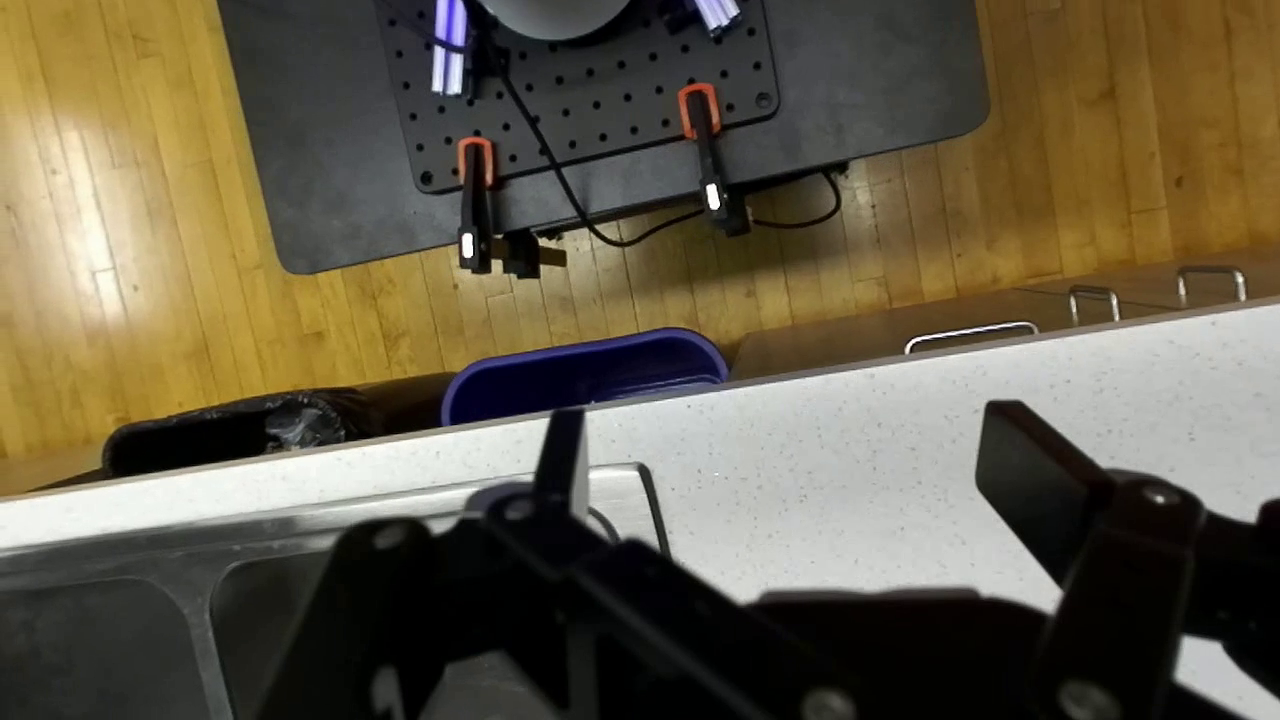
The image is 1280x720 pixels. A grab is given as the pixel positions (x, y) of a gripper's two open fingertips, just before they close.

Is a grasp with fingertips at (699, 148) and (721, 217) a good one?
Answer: No

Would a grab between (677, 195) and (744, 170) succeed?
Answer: Yes

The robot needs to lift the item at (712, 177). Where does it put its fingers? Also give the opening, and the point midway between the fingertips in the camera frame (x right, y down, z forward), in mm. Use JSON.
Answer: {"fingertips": [[687, 160], [728, 150]], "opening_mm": 32, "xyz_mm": [47, -150, 558]}

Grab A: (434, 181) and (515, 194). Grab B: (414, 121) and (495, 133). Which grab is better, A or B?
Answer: A

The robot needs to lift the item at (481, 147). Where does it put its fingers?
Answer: [[457, 206], [500, 205]]

